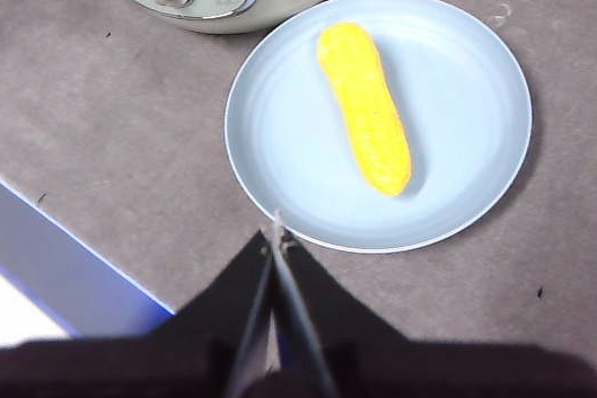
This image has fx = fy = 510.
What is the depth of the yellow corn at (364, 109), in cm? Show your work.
Actual span: about 3.3 cm
Edge pixels: (343, 117), (392, 99)
Apparent span = sqrt((392 - 343)^2 + (117 - 99)^2) = 52 px
Distance from the camera = focal length * actual span / apparent span = 510 * 3.3 / 52 = 32.4 cm
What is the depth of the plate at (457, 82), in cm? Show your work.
Actual span: about 19.9 cm
Edge pixels: (225, 122), (530, 122)
Apparent span = 530 - 225 = 305 px
Distance from the camera = focal length * actual span / apparent span = 510 * 19.9 / 305 = 33.3 cm
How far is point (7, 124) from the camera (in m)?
0.433
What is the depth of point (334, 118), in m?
0.365
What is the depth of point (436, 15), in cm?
37.1
